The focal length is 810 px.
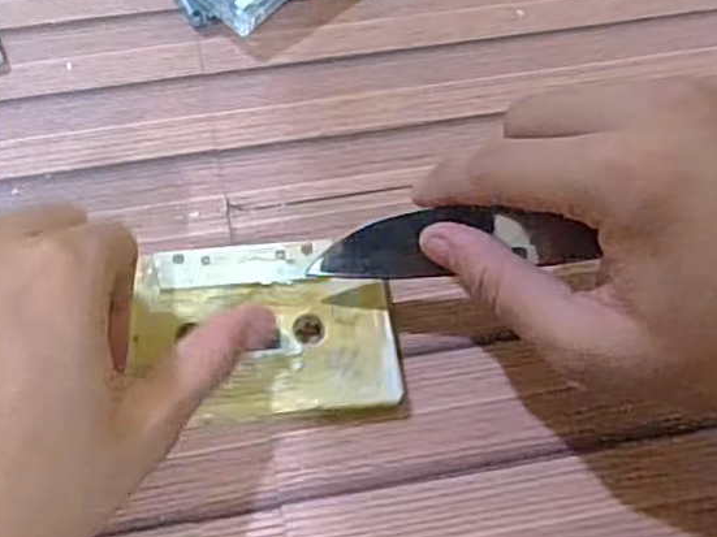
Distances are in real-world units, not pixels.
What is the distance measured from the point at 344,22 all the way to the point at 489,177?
158 mm

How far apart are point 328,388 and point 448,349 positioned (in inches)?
1.96

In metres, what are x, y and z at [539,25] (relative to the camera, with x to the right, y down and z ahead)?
(0.084, -0.115, 0.388)

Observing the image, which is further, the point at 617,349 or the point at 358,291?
the point at 358,291

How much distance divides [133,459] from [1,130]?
0.18m

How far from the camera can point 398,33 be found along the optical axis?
1.242ft

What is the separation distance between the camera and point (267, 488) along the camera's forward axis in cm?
27.4

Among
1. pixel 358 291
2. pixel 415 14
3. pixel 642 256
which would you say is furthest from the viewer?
pixel 415 14

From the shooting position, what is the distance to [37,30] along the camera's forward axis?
360 millimetres

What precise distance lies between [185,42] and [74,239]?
0.17 metres

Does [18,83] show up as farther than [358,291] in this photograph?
Yes

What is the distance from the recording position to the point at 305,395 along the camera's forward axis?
11.09 inches

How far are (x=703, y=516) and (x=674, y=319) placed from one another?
0.10 meters

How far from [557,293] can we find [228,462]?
0.395ft

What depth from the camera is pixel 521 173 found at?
243mm

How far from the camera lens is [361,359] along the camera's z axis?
0.29 meters

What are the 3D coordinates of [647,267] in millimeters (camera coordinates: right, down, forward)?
(74, -1, 223)

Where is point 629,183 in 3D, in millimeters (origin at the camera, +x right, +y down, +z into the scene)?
(69, -22, 218)

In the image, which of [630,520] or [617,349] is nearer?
[617,349]

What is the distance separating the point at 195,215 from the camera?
1.047 ft

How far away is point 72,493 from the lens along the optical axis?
0.690 ft

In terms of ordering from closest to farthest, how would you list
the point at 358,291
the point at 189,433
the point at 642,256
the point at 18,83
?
the point at 642,256
the point at 189,433
the point at 358,291
the point at 18,83

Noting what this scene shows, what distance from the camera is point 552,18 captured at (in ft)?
1.28
